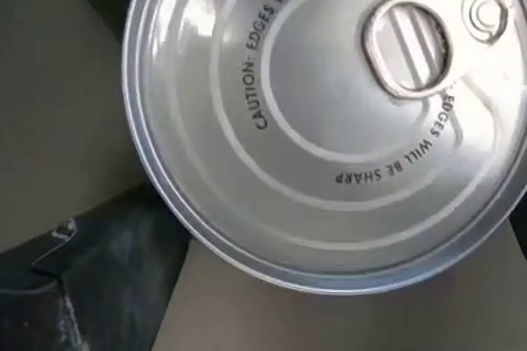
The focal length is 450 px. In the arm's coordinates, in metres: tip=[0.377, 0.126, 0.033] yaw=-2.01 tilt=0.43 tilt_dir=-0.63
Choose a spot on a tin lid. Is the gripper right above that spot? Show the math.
Tin lid: at (341, 165)
Where the gripper would land: (363, 186)
Offset right in the image ≈ -0.010 m
Offset up in the image ≈ 0.007 m
Image right, in the arm's axes = (cos(yaw), sin(yaw)) = (cos(-2.01), sin(-2.01)) = (-0.425, -0.905)
Image up, in the arm's axes = (-sin(yaw), cos(yaw)) = (0.905, -0.425)
Move = offset right * image right + offset up * image up = -0.010 * (-0.425, -0.905) + 0.007 * (0.905, -0.425) = (0.011, 0.006) m
Target = tip + move = (0.377, 0.126) + (0.011, 0.006) = (0.388, 0.132) m
Length of the move = sqrt(0.011^2 + 0.006^2) = 0.013 m
Lined up (within 0.02 m)? 0.013 < 0.02, so yes
